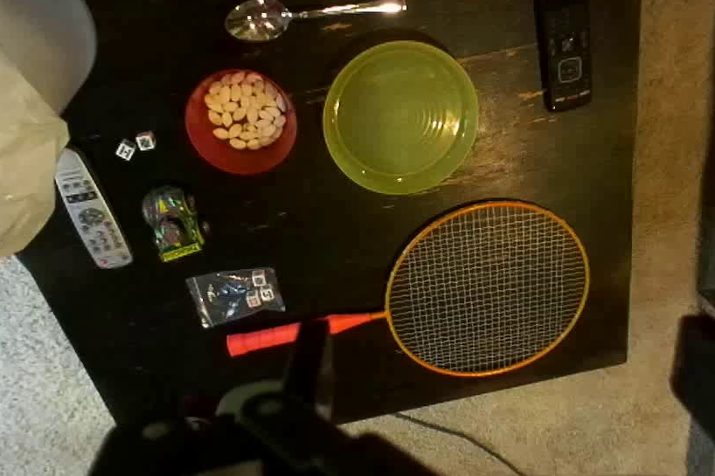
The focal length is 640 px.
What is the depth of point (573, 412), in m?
1.62
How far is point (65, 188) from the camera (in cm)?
76.4
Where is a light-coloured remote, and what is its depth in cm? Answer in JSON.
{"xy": [90, 213], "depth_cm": 78.8}
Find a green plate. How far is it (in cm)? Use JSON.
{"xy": [401, 100], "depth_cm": 76.4}
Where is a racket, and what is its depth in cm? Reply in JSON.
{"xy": [487, 292], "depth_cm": 92.0}
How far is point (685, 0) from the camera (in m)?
1.13
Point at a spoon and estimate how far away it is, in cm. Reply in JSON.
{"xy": [258, 21], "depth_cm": 68.1}
